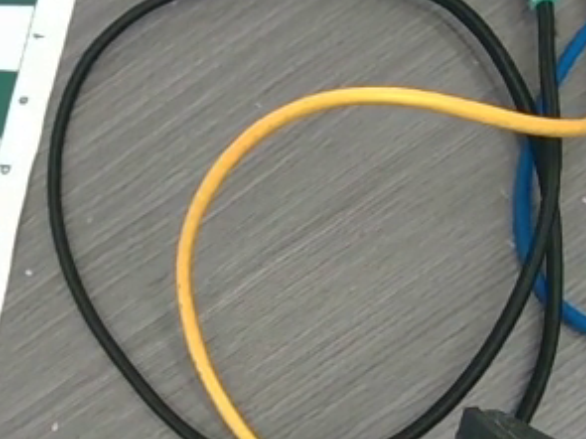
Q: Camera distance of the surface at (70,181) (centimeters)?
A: 39.5
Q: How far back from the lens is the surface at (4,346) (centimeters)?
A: 36.8
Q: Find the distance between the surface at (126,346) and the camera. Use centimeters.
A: 36.1
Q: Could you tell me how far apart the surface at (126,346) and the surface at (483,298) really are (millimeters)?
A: 150
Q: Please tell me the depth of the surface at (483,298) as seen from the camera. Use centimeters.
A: 34.9
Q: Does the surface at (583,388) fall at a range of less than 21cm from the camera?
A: No.
